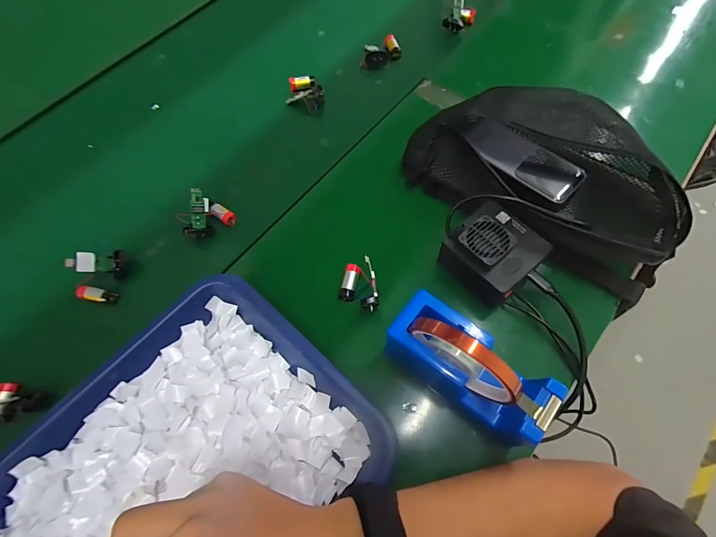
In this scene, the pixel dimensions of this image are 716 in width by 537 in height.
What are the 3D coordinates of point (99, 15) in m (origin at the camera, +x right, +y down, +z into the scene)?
(-0.500, -0.491, 0.697)

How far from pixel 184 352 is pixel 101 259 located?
14.4 centimetres

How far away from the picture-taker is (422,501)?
22.2 centimetres

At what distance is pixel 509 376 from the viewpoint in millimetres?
240

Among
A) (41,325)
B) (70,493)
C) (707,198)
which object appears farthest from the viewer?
(707,198)

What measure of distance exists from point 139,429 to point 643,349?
1.214 metres

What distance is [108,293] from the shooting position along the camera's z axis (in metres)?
0.380

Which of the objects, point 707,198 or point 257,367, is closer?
point 257,367

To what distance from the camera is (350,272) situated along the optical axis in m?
0.374

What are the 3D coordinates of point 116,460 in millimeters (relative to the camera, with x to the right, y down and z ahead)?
(-207, 165, 308)

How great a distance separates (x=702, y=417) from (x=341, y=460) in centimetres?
113.4

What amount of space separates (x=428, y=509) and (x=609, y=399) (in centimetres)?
98.4

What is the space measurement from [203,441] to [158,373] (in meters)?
0.082

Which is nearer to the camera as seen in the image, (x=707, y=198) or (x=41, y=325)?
(x=41, y=325)

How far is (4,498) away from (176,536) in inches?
10.31

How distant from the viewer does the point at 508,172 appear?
0.368 metres

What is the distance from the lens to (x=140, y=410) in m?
0.330

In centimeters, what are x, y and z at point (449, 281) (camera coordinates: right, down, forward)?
(9.7, 1.4, 38.2)

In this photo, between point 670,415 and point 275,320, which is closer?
point 275,320

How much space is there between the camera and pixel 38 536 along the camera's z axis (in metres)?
0.291

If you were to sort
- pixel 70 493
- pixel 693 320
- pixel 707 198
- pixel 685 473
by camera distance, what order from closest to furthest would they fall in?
1. pixel 70 493
2. pixel 685 473
3. pixel 693 320
4. pixel 707 198

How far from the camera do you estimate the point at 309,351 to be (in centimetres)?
32.4

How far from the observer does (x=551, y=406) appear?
9.85 inches
